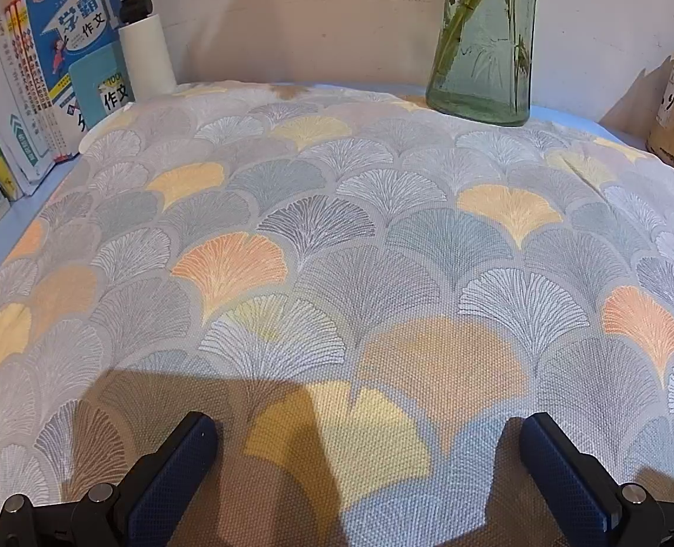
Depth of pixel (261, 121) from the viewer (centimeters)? The distance from the camera to pixel (261, 121) is 25.6 centimetres.
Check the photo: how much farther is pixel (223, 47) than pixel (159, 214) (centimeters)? The depth of pixel (223, 47) exceeds that of pixel (159, 214) by 13.3 centimetres.
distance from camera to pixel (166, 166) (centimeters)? Pixel (166, 166) sits 22.0 centimetres from the camera.
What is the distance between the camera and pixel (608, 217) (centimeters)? Seen from the camera, pixel (608, 217) lies at a depth of 16.4 centimetres.
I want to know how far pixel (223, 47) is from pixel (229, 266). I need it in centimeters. Pixel (223, 47) and pixel (229, 266) are 30.0 centimetres apart.
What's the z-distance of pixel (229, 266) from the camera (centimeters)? The camera's distance to pixel (229, 266) comes out to 15.3 centimetres.
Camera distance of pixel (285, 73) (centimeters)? The estimated depth of pixel (285, 73) from the camera is 33.8 centimetres.
